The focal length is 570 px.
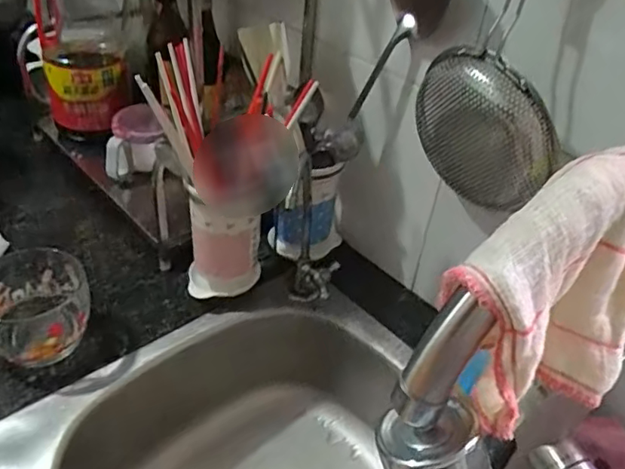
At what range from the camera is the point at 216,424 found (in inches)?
27.17

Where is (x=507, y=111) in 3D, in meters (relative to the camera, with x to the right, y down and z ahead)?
(0.162, -0.102, 0.471)

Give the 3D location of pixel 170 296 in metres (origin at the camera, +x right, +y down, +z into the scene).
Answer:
(-0.169, 0.074, 0.671)

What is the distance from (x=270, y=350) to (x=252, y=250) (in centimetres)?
12.7

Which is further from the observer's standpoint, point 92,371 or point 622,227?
point 92,371

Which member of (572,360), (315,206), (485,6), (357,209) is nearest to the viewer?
(572,360)

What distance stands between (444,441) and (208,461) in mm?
482

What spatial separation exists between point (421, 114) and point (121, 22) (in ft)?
2.04

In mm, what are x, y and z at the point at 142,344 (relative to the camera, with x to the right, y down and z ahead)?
(-184, 119, 615)

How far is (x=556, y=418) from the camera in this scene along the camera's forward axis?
17.23 inches

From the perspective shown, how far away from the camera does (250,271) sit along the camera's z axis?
64.3 centimetres

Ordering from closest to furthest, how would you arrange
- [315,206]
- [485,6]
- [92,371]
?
[485,6] < [92,371] < [315,206]

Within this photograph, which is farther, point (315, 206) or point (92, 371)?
point (315, 206)

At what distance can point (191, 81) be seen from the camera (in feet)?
2.15

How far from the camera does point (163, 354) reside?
0.62 metres

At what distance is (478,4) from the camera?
20.21 inches

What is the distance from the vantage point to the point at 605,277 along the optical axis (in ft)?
0.82

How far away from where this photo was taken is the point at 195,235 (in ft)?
2.01

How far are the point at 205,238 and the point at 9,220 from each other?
0.35m

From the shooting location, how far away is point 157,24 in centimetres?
89.7

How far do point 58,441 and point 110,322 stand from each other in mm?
154

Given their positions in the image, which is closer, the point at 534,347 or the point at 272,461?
the point at 534,347

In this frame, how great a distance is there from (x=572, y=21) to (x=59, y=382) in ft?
1.88
